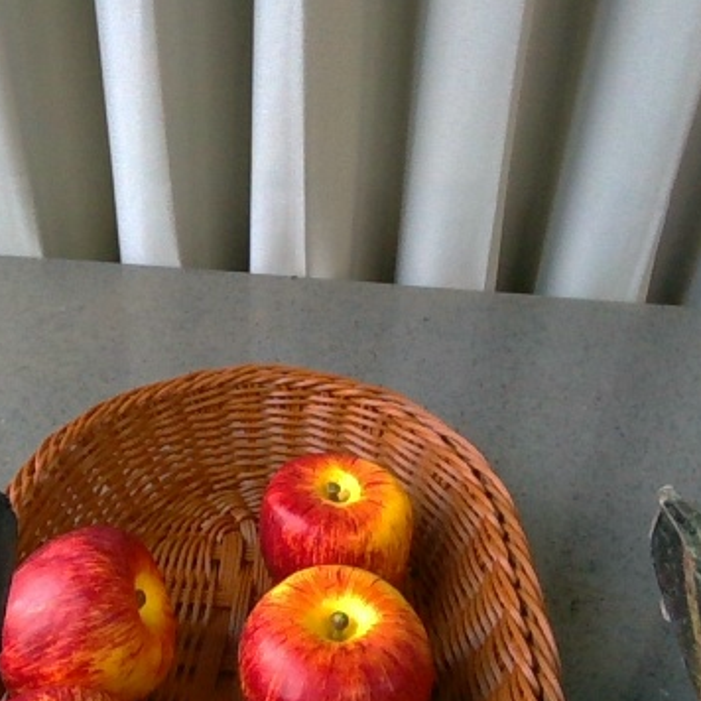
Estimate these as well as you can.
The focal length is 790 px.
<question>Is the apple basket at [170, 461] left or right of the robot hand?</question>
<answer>Left.</answer>
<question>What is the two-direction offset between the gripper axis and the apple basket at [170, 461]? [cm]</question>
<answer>Left by 5.5 cm, down by 19.9 cm.</answer>
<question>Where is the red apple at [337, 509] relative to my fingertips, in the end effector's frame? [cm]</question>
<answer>Right by 2.7 cm, down by 15.4 cm, forward by 17.8 cm.</answer>
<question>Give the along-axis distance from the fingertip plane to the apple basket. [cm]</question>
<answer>About 26.9 cm.</answer>
